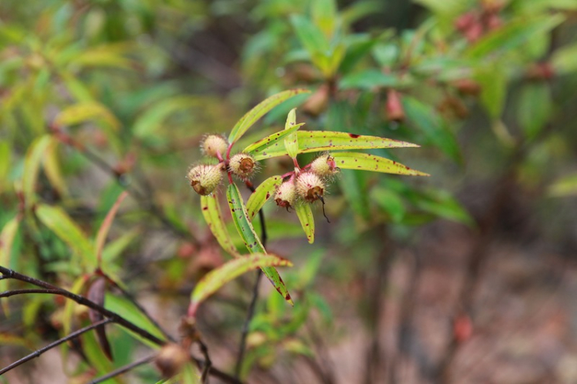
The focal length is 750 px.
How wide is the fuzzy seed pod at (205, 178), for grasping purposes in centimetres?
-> 1.0 cm
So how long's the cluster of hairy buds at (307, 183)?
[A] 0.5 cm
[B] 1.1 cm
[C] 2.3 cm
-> [C]
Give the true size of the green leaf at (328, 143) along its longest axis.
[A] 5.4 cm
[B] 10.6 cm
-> [A]
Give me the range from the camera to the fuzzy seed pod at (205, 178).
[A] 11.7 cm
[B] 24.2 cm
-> [B]
